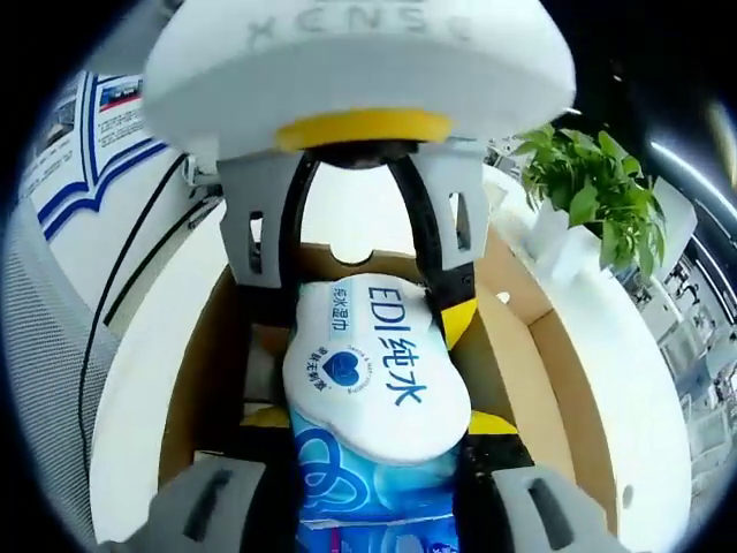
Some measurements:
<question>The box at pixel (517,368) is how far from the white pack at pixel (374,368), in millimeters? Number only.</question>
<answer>105</answer>
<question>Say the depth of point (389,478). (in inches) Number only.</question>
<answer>2.6</answer>
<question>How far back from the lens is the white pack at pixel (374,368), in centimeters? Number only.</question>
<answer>9.1</answer>
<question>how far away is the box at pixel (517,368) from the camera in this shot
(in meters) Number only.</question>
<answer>0.136</answer>
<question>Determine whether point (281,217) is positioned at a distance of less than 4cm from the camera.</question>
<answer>no</answer>
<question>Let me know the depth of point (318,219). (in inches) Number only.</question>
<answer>13.7</answer>
